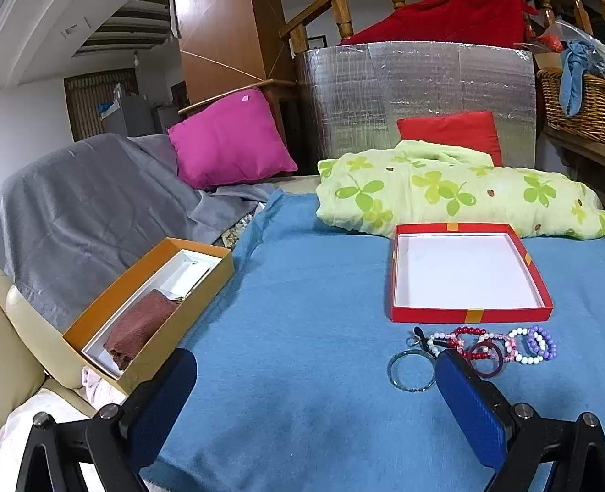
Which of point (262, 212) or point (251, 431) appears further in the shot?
point (262, 212)

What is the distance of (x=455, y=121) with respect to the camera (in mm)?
915

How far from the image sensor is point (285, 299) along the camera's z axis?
1.669 feet

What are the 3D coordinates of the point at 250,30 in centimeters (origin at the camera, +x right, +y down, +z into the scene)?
(-20.4, -81.9, 82.4)

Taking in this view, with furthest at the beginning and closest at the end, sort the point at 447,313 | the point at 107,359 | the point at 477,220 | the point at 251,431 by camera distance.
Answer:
the point at 477,220 → the point at 107,359 → the point at 447,313 → the point at 251,431

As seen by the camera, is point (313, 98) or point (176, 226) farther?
point (313, 98)

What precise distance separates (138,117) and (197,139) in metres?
3.720

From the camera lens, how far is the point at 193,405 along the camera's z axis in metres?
0.339

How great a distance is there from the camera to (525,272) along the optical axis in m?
0.404

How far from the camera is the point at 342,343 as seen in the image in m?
0.389

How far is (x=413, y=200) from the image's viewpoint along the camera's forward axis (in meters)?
0.596

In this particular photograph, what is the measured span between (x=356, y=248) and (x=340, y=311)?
0.200m

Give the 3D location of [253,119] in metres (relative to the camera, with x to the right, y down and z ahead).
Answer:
(-0.169, -0.432, 0.877)

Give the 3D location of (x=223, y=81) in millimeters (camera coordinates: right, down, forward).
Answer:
(-317, -663, 956)

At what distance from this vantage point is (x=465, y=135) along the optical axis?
35.55 inches

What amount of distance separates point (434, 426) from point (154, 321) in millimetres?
465

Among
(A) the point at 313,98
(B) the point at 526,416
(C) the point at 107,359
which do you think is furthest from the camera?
(A) the point at 313,98

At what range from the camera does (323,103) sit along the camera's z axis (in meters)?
1.096

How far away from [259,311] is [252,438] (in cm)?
23.6

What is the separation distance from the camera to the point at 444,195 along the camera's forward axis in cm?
57.1

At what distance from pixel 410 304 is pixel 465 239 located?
24.0 cm

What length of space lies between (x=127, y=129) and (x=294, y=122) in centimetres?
353.7

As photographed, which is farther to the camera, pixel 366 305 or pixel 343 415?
pixel 366 305
